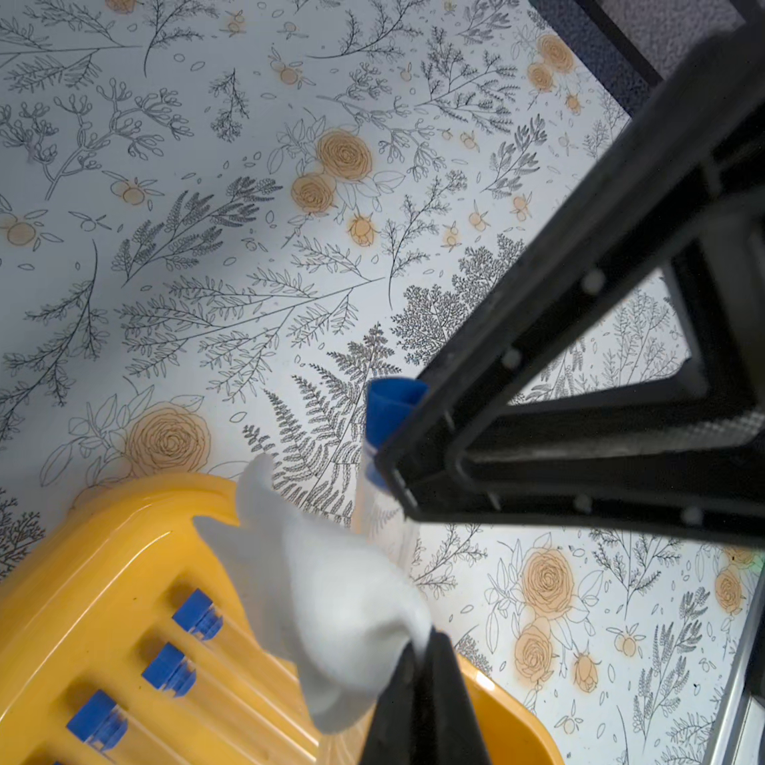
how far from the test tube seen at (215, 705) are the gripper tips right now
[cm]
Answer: 16.8
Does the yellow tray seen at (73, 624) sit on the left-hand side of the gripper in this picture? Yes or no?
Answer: Yes.
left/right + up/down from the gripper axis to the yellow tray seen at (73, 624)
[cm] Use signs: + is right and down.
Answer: -15.0, 8.4
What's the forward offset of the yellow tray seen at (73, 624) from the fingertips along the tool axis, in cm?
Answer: 7.2
